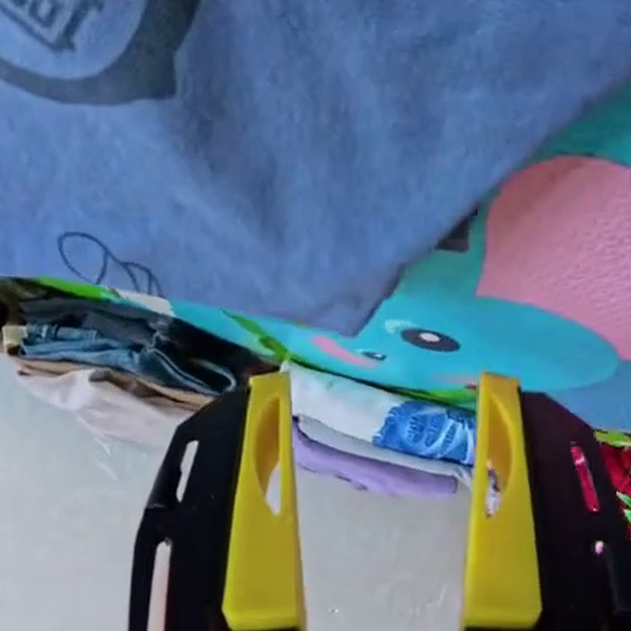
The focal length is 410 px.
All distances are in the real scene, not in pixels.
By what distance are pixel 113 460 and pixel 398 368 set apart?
0.729 meters

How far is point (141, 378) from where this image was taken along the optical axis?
1.727ft

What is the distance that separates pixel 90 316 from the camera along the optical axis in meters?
0.548

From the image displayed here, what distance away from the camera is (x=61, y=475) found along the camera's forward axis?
0.817m

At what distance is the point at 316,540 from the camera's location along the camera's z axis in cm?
86.7

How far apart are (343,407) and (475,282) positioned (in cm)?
38.1

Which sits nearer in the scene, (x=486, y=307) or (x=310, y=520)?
(x=486, y=307)

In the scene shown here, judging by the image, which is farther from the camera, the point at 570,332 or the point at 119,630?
the point at 119,630

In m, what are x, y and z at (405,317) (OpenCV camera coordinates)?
(0.067, 0.001, 0.300)

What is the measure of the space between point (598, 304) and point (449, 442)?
432mm

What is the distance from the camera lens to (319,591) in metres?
0.834

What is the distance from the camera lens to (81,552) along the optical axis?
30.53 inches

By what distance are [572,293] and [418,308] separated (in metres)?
0.109

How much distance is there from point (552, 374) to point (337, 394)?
1.014 ft

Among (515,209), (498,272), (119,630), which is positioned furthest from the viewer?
(119,630)

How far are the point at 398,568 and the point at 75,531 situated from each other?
78.6 cm

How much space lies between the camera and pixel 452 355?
13.99 inches

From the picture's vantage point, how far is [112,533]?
801 millimetres

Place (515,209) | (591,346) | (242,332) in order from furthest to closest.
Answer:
(242,332), (591,346), (515,209)

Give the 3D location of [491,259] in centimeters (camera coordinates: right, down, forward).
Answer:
(8.6, -2.9, 19.1)

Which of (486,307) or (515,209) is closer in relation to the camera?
(515,209)

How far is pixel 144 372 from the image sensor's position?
20.46 inches

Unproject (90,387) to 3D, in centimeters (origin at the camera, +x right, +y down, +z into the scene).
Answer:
(-30.4, 8.6, 50.7)
